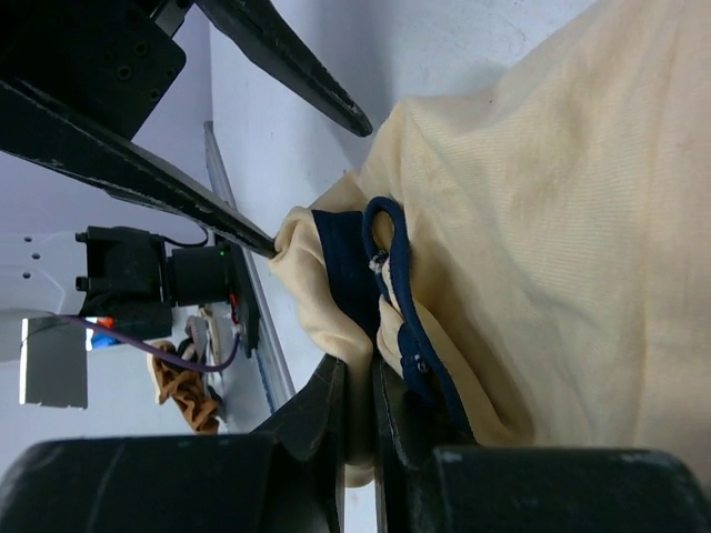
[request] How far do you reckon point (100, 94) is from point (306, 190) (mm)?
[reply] 106 millimeters.
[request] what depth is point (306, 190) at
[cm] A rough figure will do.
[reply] 23 centimeters.
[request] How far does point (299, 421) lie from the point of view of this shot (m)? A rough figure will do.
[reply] 0.08 meters.
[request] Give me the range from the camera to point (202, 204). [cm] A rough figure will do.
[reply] 13 centimeters.
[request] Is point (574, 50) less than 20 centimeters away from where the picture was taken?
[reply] Yes.
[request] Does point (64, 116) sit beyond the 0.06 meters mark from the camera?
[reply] Yes.
